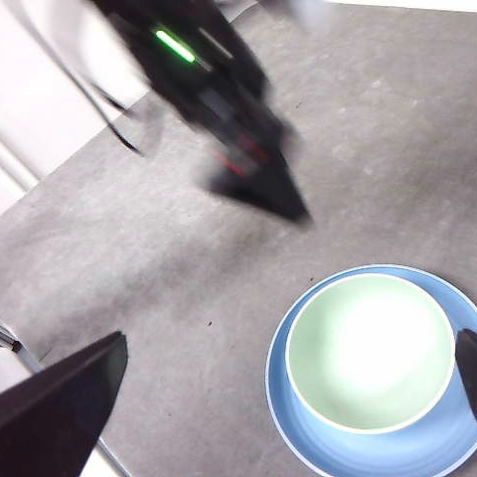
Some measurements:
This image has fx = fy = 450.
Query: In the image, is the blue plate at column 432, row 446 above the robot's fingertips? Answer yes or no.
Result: No.
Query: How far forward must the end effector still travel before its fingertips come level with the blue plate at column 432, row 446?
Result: Approx. 16.5 cm.
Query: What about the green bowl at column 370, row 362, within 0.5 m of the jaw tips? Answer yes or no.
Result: Yes.
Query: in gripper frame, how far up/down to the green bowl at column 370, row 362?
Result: 18.2 cm down.
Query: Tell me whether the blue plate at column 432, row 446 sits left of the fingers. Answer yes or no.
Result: No.
